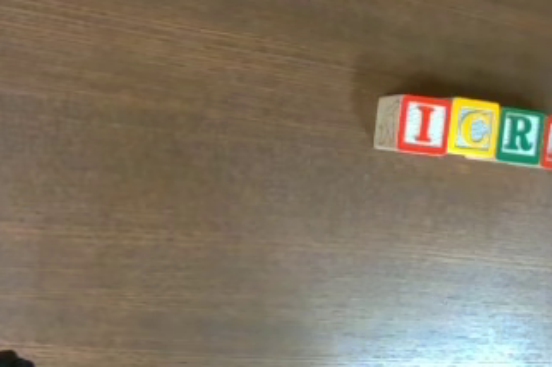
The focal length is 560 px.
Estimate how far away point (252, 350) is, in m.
0.310
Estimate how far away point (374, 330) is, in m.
0.331
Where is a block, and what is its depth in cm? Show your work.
Location: (475, 114)
Endpoints: (471, 156), (476, 100)
Apparent size = √((476 − 471)² + (156 − 100)²) = 56 px
Actual size ≈ 3.1 cm
Distance from the camera = focal length × actual size ÷ apparent size = 560 × 3.1 ÷ 56 = 31.0 cm
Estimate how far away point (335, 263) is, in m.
0.320
